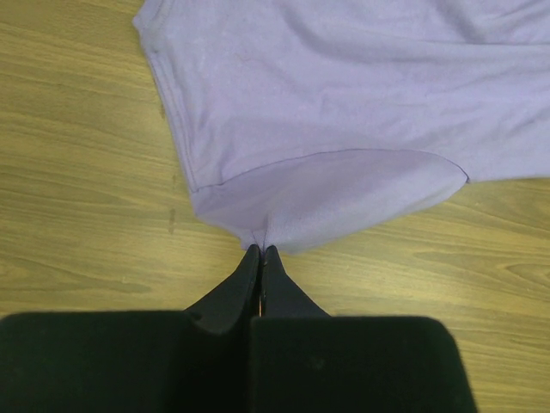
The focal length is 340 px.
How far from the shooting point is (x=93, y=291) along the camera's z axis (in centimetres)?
29.9

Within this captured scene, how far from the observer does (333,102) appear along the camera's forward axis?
0.290 metres

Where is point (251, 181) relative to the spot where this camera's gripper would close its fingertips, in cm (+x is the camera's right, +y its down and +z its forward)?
(-1.7, -4.2, 14.0)

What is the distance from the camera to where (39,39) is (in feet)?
0.882

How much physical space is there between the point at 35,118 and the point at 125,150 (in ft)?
0.248

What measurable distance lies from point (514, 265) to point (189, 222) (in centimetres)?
32.1

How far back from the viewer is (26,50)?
269mm

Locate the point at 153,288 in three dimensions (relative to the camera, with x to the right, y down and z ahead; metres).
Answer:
(-0.113, 0.070, 0.304)

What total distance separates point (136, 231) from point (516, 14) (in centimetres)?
37.7

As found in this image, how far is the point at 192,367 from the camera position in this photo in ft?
0.137

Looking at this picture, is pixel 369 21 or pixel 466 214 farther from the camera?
pixel 466 214

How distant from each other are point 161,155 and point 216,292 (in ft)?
0.733

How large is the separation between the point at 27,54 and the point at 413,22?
320 millimetres

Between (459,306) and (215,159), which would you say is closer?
(215,159)

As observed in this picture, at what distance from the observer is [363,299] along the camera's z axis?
32.4 centimetres

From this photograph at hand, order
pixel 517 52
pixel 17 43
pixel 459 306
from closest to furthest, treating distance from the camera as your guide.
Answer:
pixel 17 43
pixel 517 52
pixel 459 306

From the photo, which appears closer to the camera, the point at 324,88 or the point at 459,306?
the point at 324,88

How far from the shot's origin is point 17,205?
0.931 feet

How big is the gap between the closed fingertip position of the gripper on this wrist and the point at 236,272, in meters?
0.039

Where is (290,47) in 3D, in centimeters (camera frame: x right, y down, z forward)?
(1.0, -13.7, 28.0)

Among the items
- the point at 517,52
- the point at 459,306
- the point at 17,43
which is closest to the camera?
the point at 17,43

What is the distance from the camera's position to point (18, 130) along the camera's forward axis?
0.276 m

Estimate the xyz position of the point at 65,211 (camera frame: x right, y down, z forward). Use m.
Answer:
(-0.183, 0.000, 0.288)

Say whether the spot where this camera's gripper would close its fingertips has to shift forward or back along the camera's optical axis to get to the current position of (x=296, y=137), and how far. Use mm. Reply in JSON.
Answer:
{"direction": "forward", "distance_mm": 141}

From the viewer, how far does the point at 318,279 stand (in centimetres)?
31.7

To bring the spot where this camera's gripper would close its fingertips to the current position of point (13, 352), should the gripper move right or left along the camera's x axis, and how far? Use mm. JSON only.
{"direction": "left", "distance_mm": 20}
